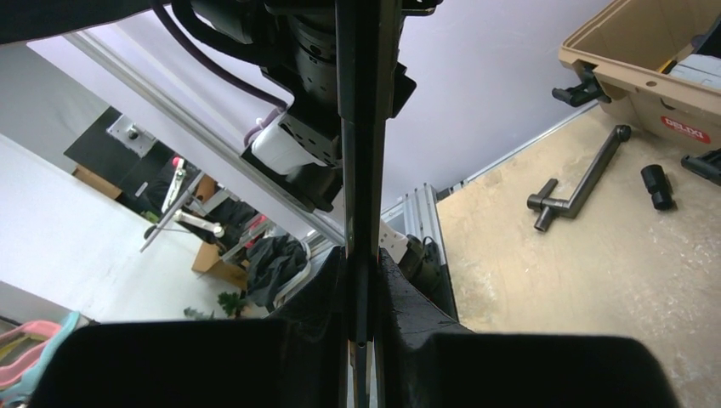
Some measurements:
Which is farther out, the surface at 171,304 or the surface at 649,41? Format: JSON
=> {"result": "surface at 171,304"}
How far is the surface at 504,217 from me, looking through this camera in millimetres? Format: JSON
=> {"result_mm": 732}
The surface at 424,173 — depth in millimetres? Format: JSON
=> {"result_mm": 947}
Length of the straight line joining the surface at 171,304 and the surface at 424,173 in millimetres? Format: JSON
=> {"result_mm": 2416}
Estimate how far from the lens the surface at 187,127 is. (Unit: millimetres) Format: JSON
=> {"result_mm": 826}
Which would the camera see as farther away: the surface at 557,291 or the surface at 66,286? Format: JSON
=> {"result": "surface at 66,286"}
